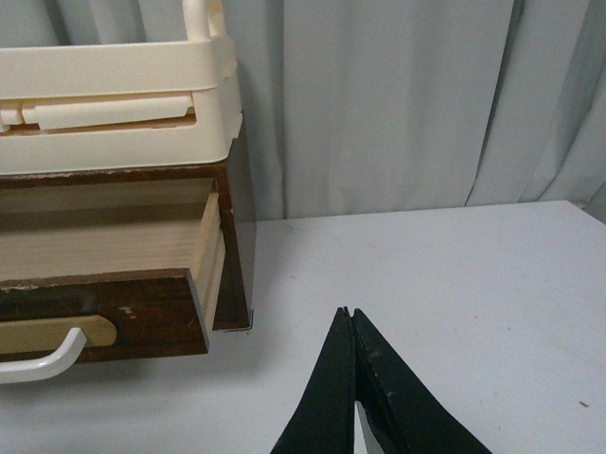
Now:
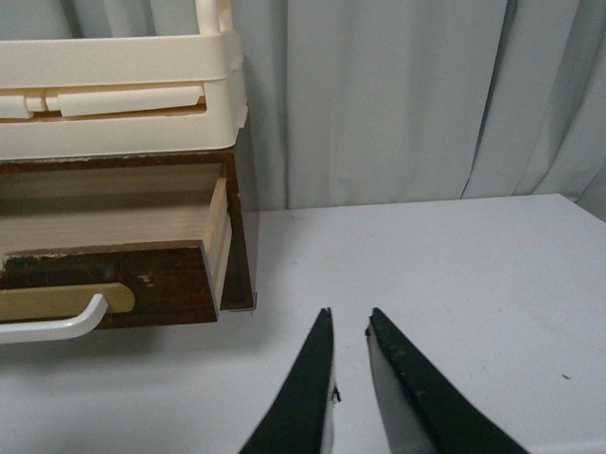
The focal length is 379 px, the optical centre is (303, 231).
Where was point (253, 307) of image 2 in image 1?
[249, 327]
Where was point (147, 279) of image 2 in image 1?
[129, 311]
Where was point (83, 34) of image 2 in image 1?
[69, 38]
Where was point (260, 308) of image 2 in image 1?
[257, 328]
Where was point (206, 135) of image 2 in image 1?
[197, 148]
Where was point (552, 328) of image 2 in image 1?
[566, 348]
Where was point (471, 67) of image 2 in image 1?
[476, 71]
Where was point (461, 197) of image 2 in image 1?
[465, 204]
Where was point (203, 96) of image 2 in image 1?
[192, 107]
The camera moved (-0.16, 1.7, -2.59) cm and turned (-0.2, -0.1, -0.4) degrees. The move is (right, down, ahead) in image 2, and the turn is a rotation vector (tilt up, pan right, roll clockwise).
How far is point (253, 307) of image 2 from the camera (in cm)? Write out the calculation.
Same point in image 1: (249, 327)
Lens distortion: small
With the camera's turn undone = (249, 327) rotated by (0.2, 0.1, 0.4) degrees = (249, 325)
Parallax in y = 325 − 307 = 18 px
Pixels from centre = 325 − 231 = 94 px
Depth = (focal length × move down − pixels from centre × move ahead) ÷ parallax = (379 × 1.7 − 94 × (-2.59)) ÷ 18 = (644.3 − (-243.46)) ÷ 18 = 887.76 ÷ 18 = 49.3 cm
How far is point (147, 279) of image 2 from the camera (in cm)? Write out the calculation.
Same point in image 1: (129, 311)
Lens distortion: small
With the camera's turn undone = (129, 311) rotated by (0.2, 0.1, 0.4) degrees = (129, 308)
Parallax in y = 308 − 279 = 29 px
Pixels from centre = 308 − 231 = 77 px
Depth = (focal length × move down − pixels from centre × move ahead) ÷ parallax = (379 × 1.7 − 77 × (-2.59)) ÷ 29 = (644.3 − (-199.43)) ÷ 29 = 843.73 ÷ 29 = 29.1 cm
